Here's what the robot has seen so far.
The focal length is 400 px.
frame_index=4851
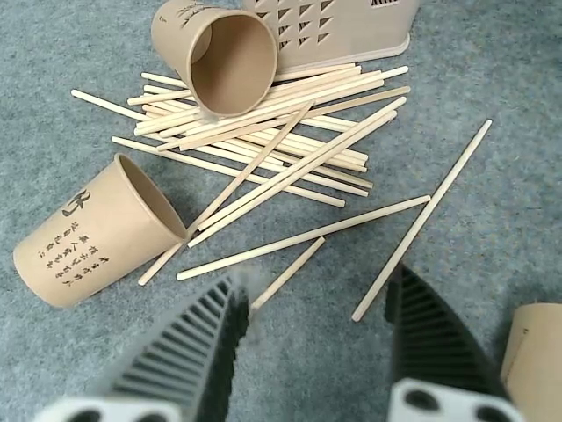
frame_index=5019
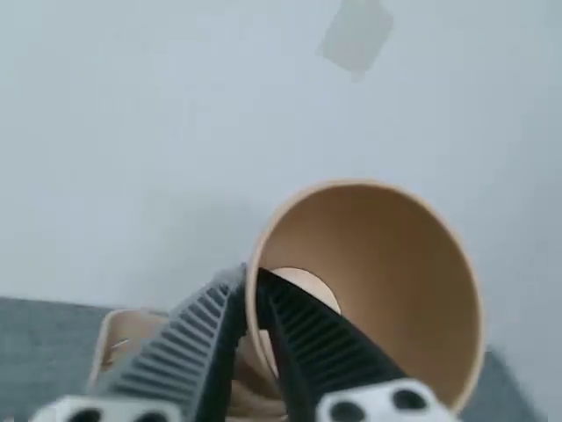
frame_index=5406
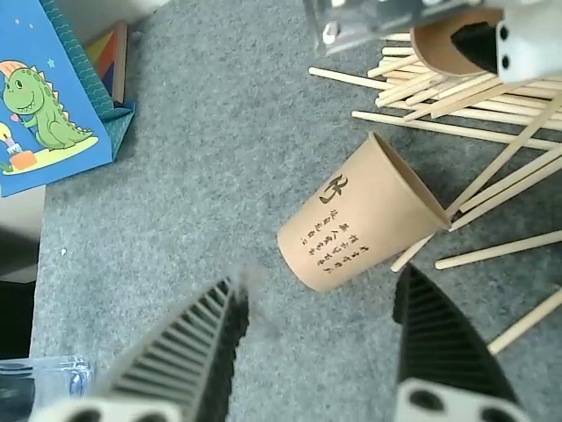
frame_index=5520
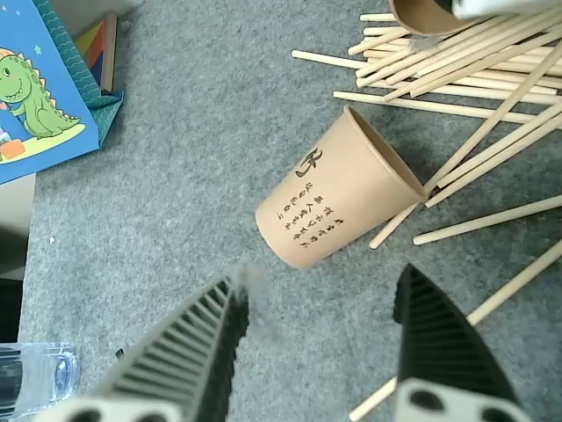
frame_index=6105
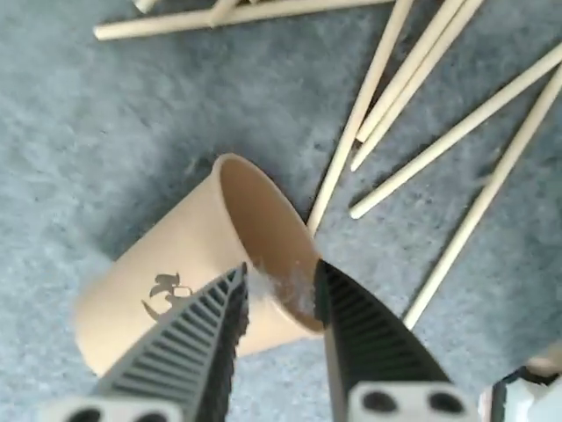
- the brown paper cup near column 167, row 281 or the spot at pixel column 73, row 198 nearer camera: The brown paper cup near column 167, row 281.
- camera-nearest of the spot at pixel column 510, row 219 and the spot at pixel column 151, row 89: The spot at pixel column 151, row 89.
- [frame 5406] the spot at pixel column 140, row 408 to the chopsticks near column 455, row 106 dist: 26 cm.
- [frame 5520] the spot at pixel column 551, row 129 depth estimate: 22 cm.
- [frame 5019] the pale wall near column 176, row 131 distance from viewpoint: 37 cm.
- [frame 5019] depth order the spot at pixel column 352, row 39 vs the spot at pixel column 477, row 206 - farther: The spot at pixel column 477, row 206.
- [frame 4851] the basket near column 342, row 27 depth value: 31 cm.
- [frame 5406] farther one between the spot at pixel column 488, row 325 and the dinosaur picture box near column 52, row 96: The dinosaur picture box near column 52, row 96.
